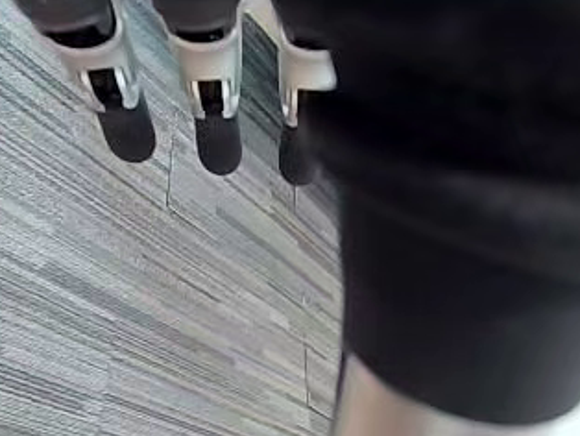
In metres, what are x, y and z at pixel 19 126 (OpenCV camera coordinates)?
(-0.410, -0.135, 0.850)

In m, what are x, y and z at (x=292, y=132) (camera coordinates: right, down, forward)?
(0.000, -0.024, 0.161)

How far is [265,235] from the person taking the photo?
1.367 metres

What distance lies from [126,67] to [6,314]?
656 mm

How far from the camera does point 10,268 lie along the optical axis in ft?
2.396

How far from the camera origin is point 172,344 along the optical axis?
0.925 meters

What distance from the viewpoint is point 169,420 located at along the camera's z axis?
2.775 ft

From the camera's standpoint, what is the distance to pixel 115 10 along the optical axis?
125 millimetres

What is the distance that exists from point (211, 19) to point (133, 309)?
817 mm

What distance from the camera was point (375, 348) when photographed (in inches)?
2.41

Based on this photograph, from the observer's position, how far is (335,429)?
74mm

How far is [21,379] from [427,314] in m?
0.738

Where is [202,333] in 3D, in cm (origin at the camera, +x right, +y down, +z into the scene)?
(-16.6, 21.5, 100.8)

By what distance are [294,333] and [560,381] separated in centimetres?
126.1

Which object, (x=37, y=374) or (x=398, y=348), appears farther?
(x=37, y=374)

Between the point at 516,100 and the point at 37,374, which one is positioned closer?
the point at 516,100

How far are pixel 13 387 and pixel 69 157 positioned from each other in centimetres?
39.4

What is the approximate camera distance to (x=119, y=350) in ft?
2.711

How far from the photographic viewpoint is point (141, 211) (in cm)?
100.9

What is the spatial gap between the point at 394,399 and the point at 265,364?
1.117m
